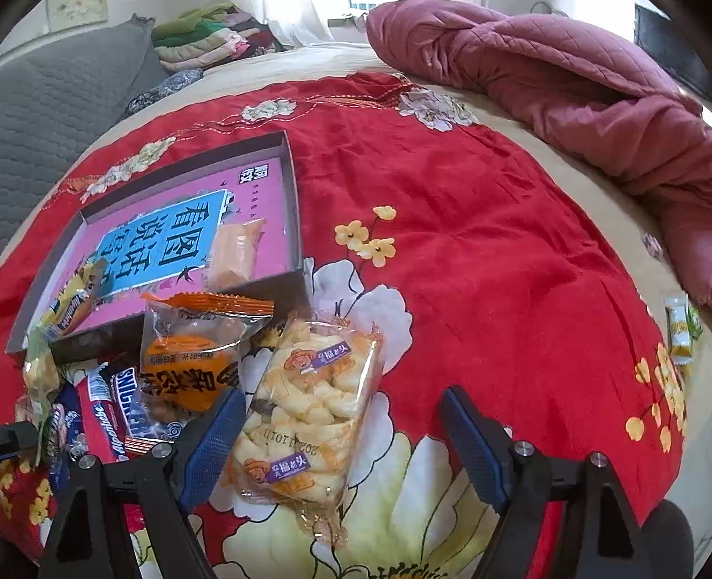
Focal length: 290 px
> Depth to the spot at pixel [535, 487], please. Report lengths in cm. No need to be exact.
Estimated at 5 cm.
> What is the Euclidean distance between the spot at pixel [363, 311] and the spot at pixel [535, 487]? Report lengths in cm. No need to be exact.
Looks like 12 cm.
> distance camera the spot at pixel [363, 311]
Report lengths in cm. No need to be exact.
Roughly 15 cm from the viewpoint.
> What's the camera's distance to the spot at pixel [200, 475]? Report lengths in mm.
62 mm from the camera.
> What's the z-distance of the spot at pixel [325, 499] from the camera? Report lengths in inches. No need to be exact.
It's 3 in away.
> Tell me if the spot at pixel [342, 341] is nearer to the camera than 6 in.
yep
